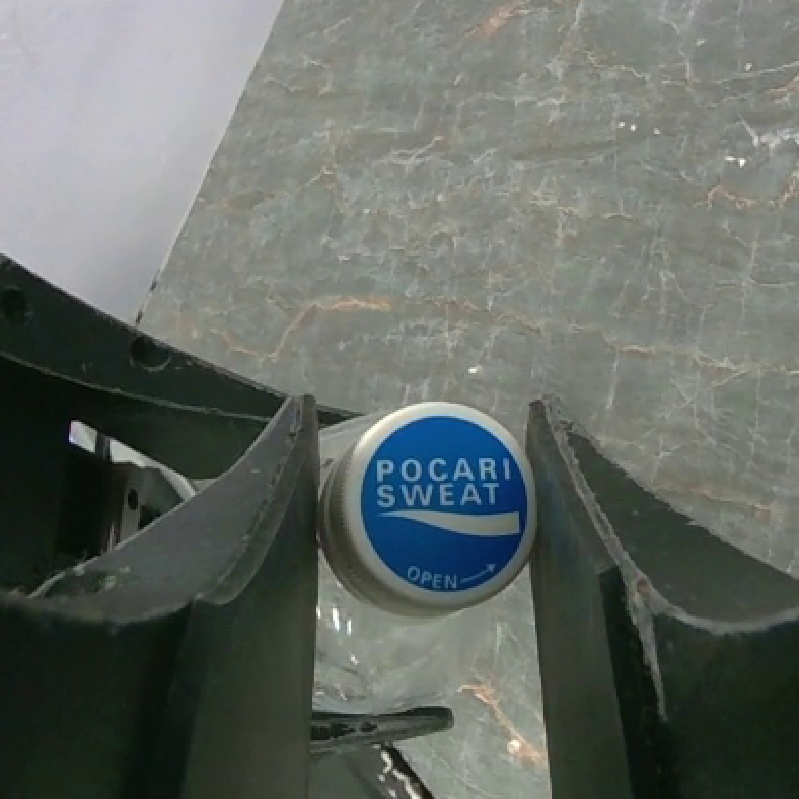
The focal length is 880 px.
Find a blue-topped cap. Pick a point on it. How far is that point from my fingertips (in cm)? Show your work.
Where the fingertips would meet: pixel (432, 414), depth ≈ 15.0 cm
Blue-topped cap: pixel (426, 507), depth ≈ 12.0 cm
Forward = object depth - fingertip depth = 12.0 - 15.0 = -3.0 cm
Right of the fingertips ≈ 0.0 cm
Down from the fingertips ≈ 1.0 cm
Total distance = sqrt(forward^2 + right^2 + down^2) = sqrt((-3.0)^2 + 0.0^2 + 1.0^2) = 3.2 cm
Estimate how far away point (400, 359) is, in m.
0.456
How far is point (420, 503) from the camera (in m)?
0.120
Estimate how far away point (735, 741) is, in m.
0.052
